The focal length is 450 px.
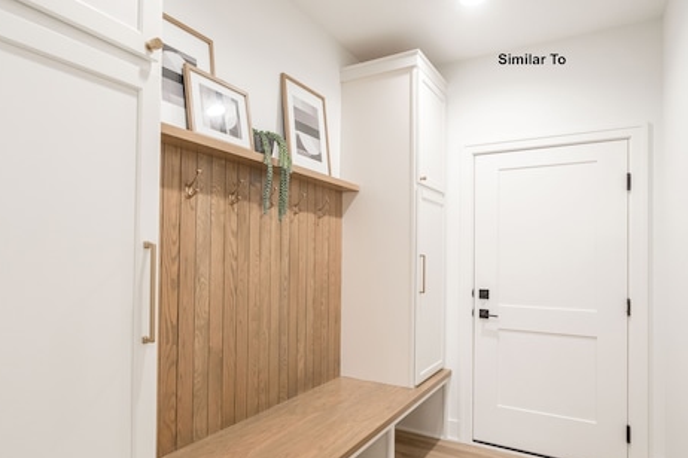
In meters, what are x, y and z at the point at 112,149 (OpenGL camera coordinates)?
(-0.52, 0.18, -1.00)

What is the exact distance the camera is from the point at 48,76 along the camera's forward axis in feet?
2.93

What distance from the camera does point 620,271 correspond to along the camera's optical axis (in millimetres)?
2757

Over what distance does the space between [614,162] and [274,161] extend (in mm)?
2079

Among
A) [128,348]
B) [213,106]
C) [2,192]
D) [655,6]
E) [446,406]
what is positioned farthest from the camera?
[446,406]

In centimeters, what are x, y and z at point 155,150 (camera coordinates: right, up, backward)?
(-46, 19, -111)

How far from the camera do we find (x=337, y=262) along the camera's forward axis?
2.93 metres

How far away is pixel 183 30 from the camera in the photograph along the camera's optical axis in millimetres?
1911

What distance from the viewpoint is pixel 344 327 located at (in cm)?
295

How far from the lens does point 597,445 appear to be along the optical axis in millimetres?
2739

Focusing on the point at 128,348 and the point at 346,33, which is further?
the point at 346,33

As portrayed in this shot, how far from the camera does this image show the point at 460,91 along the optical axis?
3.33 meters

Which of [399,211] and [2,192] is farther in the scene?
[399,211]

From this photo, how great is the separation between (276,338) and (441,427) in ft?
5.29

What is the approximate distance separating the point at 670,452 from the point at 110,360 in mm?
2793

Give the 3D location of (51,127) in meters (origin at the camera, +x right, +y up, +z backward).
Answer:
(-0.58, 0.20, -0.89)

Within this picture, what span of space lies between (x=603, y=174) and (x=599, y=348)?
1.07 metres

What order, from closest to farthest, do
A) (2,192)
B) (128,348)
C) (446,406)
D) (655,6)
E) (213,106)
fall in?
1. (2,192)
2. (128,348)
3. (213,106)
4. (655,6)
5. (446,406)

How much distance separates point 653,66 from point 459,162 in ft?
4.06

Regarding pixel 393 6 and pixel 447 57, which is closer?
pixel 393 6

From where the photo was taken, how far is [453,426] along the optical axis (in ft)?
10.5

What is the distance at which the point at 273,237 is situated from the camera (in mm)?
2344

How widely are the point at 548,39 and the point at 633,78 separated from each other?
0.57 m
